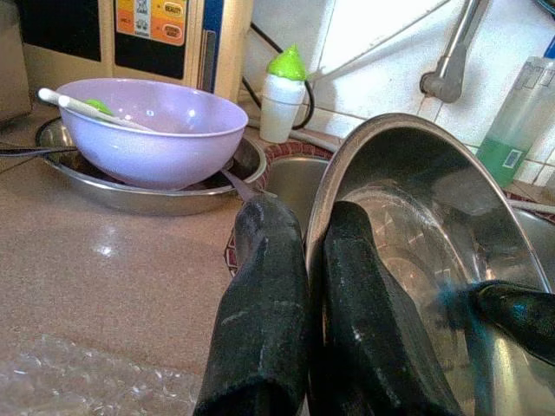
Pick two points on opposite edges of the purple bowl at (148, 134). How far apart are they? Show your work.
True size ≈ 11.7 cm
Opposite edges: (63, 120), (235, 149)
Size in pixels = √((235 − 63)² + (149 − 120)²) = 174 px
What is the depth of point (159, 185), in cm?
25.0
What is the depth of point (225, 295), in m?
0.066
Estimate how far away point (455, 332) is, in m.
0.177
